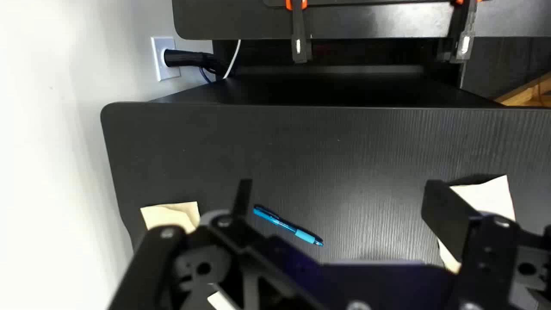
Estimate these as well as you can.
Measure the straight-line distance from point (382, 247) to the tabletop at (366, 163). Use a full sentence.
The real-world distance between point (382, 247) and the tabletop at (366, 163) is approximately 0.146m.
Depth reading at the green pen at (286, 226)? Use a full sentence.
The estimated depth of the green pen at (286, 226) from the camera is 0.514m.
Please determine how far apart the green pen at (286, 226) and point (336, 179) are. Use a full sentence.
In the real scene, the green pen at (286, 226) and point (336, 179) are separated by 0.115m, point to point.
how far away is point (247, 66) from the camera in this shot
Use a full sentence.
The distance between the lens and point (247, 66) is 1.250m.
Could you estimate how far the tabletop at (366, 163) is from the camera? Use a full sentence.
From where the picture was taken, the tabletop at (366, 163) is about 0.460m away.
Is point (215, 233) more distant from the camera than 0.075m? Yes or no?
Yes.
